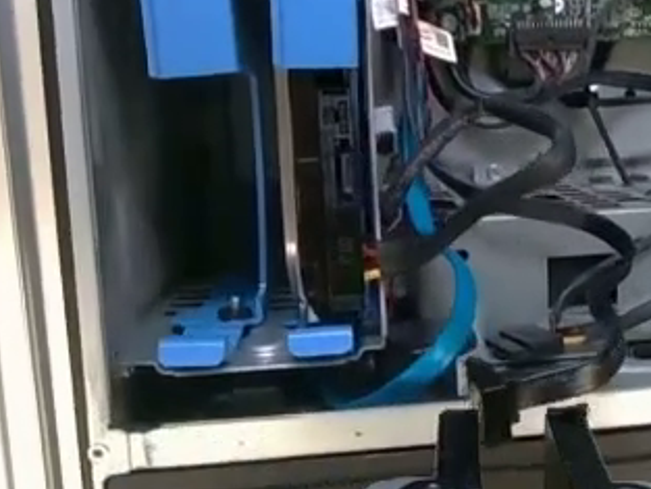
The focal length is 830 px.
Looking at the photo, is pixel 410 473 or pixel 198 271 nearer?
pixel 410 473

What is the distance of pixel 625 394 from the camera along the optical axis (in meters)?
0.20

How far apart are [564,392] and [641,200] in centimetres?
13.7

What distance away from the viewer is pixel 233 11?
205mm

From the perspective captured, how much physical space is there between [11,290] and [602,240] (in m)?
0.25

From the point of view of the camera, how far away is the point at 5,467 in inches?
15.06

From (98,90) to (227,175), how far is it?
13.1 centimetres

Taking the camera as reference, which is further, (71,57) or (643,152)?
(643,152)

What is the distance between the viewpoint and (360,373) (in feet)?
0.71

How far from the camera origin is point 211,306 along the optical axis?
0.26 metres

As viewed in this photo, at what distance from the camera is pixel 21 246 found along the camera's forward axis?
14.52 inches

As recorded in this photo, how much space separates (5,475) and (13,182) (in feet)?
0.42

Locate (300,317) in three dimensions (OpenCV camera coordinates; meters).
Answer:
(-0.006, 0.019, 0.219)

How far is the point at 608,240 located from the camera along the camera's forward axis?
9.72 inches

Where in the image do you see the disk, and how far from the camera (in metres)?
(327,184), 0.214 metres

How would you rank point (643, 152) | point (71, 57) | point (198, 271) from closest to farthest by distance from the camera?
point (71, 57) < point (198, 271) < point (643, 152)

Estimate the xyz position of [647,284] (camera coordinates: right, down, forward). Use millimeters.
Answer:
(109, 14, 268)

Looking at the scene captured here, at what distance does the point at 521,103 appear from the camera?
335 mm
